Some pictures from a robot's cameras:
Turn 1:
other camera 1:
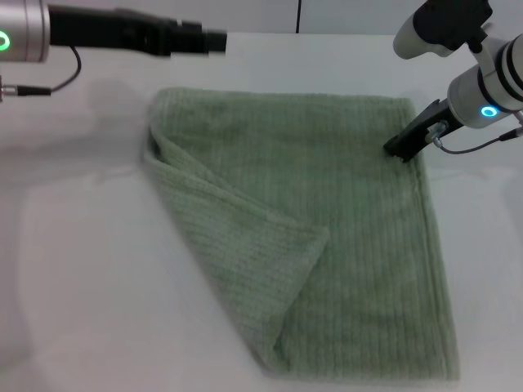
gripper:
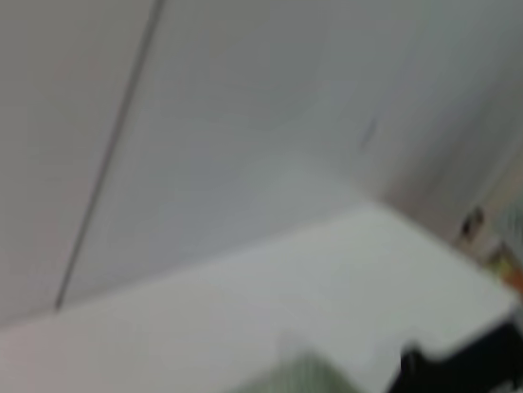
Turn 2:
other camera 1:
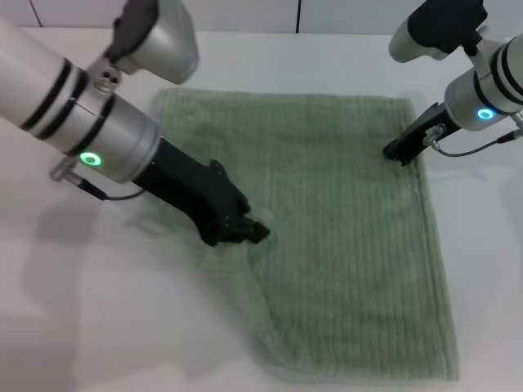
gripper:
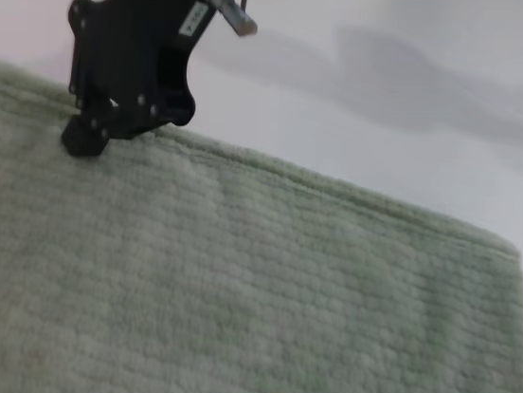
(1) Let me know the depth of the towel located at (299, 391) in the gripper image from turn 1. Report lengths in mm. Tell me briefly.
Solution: About 469 mm from the camera.
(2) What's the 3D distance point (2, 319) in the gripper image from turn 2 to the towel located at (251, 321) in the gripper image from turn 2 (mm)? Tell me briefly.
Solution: 116 mm or so.
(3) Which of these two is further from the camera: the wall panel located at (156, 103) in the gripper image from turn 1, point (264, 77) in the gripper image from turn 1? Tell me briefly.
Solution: Probably point (264, 77) in the gripper image from turn 1.
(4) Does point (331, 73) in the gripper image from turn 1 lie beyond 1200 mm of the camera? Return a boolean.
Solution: false
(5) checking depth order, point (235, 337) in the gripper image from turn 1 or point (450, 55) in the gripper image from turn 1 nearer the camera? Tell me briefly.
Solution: Point (235, 337) in the gripper image from turn 1 is nearer the lens.
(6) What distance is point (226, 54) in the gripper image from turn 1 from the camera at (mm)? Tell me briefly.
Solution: Approximately 415 mm.
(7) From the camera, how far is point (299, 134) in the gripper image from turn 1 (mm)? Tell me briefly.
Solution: The camera is 561 mm from point (299, 134) in the gripper image from turn 1.
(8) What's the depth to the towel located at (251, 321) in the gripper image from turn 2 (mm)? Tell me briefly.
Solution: 293 mm or so.
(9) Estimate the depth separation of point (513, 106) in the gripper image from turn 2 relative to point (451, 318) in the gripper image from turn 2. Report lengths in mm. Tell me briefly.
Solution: 179 mm farther.
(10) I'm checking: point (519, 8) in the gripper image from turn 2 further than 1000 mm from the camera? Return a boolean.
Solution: false
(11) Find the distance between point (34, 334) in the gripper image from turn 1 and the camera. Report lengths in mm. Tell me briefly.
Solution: Somewhere near 426 mm.
